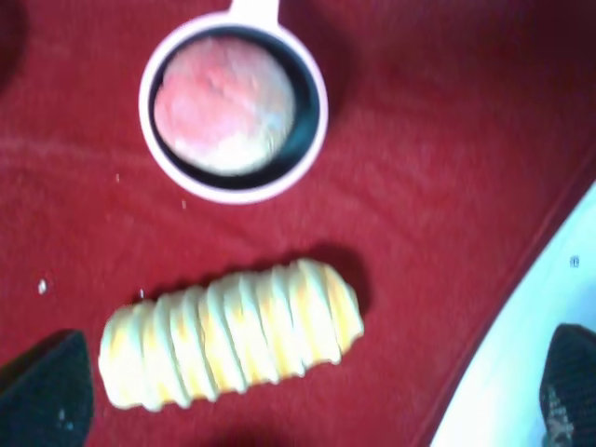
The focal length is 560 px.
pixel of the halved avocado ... Halved avocado not visible.
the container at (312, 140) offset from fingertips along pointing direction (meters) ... 0.18
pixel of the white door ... Not in the image.
